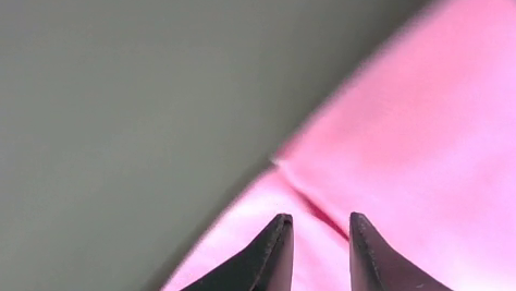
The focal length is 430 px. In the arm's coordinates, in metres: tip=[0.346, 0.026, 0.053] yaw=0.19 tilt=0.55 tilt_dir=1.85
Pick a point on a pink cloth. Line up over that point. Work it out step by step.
Pink cloth: at (475, 146)
Going straight down, the gripper lands at: (325, 188)
Offset right in the picture ≈ 0.060 m
Offset up in the picture ≈ 0.020 m
Picture right, in the arm's axes = (cos(yaw), sin(yaw)) = (cos(0.19), sin(0.19)) = (0.982, 0.189)
Picture up, in the arm's axes = (-sin(yaw), cos(yaw)) = (-0.189, 0.982)
Move = offset right × picture right + offset up × picture up = 0.060 × (0.982, 0.189) + 0.020 × (-0.189, 0.982) = (0.055, 0.031) m
Goal = tip + move = (0.346, 0.026) + (0.055, 0.031) = (0.401, 0.057) m
Length of the move = √(0.055² + 0.031²) = 0.063 m
Lined up before the move (within 0.02 m)? 0.063 ≥ 0.02, so no
